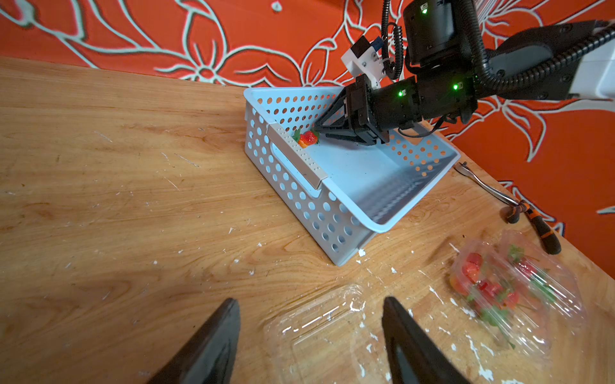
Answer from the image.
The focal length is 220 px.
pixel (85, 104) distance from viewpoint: 26 centimetres
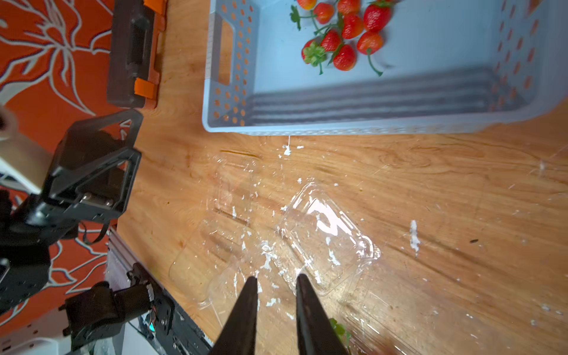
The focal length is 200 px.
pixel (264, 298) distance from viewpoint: 30 centimetres
